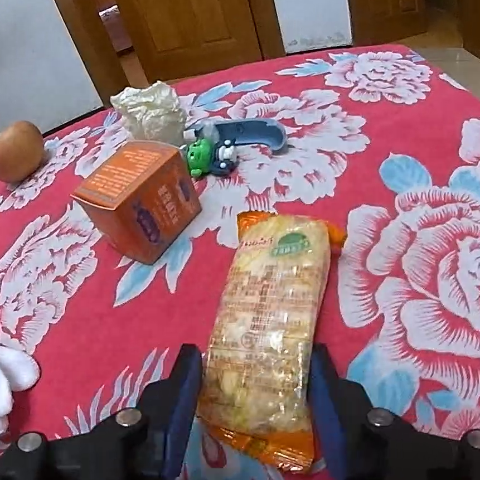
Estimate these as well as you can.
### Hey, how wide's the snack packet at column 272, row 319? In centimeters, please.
Looks like 3.7 centimeters.

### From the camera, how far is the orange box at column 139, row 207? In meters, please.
The camera is 0.158 meters from the orange box at column 139, row 207.

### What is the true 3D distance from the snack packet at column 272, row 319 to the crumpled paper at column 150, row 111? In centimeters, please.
That's roughly 15.7 centimeters.

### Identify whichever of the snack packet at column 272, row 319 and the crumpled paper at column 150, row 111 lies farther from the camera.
The crumpled paper sits farther back.

